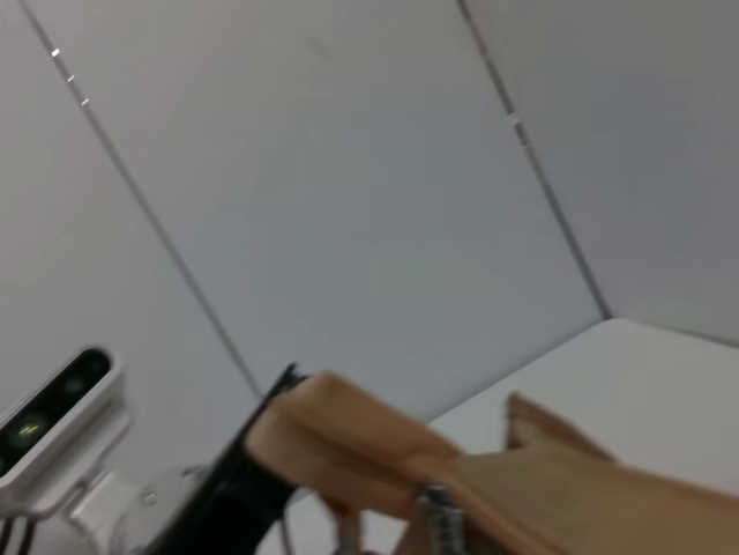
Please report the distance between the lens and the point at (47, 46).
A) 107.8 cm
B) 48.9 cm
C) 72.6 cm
C
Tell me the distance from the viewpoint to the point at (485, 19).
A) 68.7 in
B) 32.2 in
B
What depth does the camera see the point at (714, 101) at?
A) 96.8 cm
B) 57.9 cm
B
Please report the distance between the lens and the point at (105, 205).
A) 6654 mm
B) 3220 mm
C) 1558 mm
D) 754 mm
D
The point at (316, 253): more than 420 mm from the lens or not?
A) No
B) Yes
B
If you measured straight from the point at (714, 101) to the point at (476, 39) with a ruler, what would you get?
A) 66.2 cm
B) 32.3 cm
B
